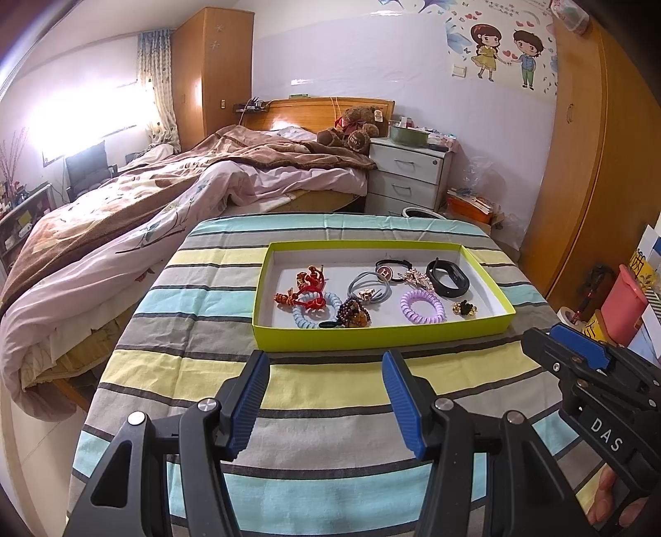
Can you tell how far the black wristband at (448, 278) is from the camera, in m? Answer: ~0.325m
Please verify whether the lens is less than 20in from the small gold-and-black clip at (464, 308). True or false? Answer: true
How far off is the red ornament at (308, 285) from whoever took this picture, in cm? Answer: ~29.3cm
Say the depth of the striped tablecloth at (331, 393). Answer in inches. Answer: ~7.9in
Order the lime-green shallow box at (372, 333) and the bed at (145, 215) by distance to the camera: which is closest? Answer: the lime-green shallow box
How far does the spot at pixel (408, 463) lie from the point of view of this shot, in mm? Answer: ~149mm
